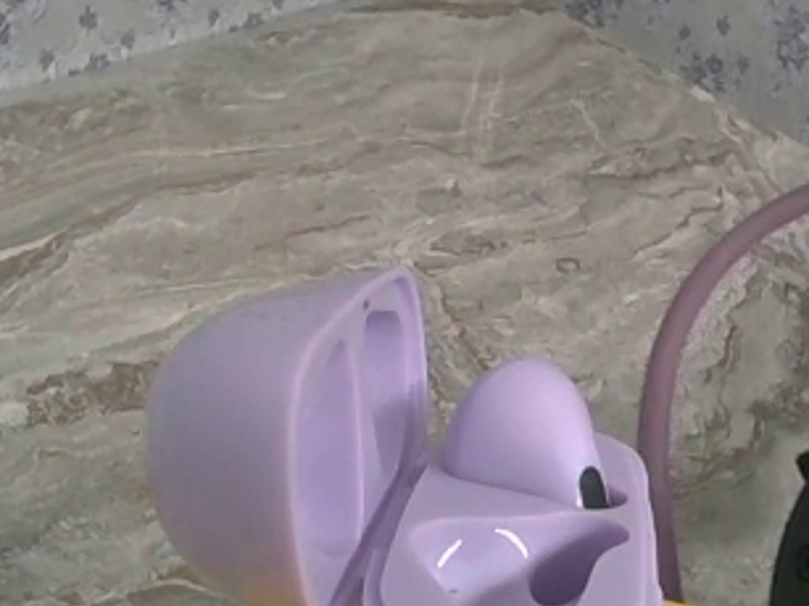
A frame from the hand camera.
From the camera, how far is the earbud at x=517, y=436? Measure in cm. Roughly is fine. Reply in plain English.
Seen from the camera, the earbud at x=517, y=436 lies at a depth of 8 centimetres.
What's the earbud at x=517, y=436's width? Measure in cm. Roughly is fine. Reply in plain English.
In reality, the earbud at x=517, y=436 is 1 centimetre wide.
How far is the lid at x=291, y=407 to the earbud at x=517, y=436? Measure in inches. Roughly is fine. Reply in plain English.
From the lid at x=291, y=407 to the earbud at x=517, y=436 it is 1 inch.
